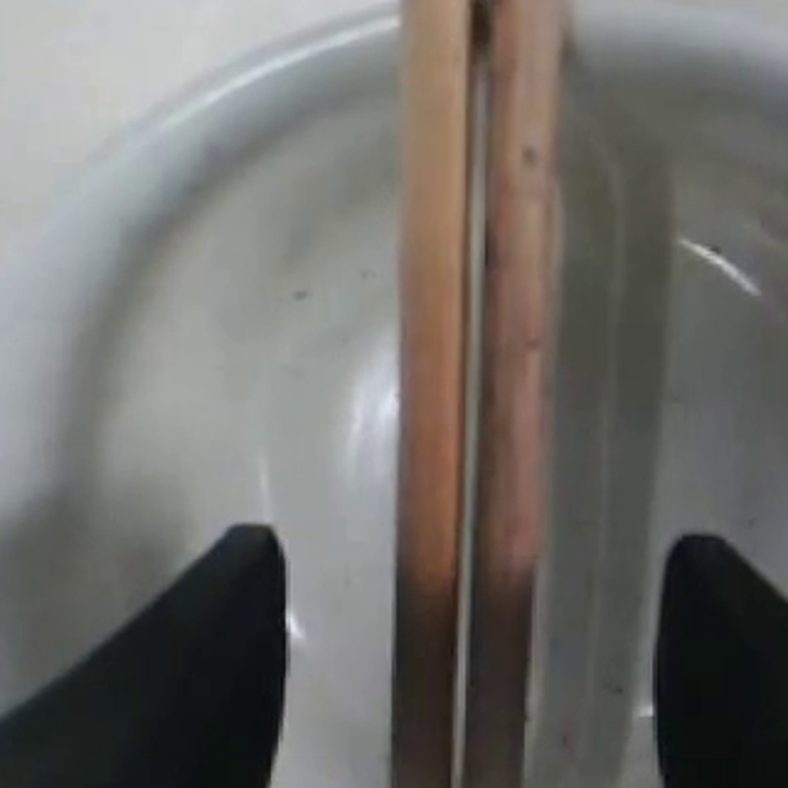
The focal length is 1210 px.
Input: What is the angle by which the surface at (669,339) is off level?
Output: 1 degree
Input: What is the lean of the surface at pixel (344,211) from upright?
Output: 24 degrees
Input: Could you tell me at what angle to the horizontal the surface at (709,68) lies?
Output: 60 degrees
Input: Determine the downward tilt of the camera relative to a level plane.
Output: 67 degrees
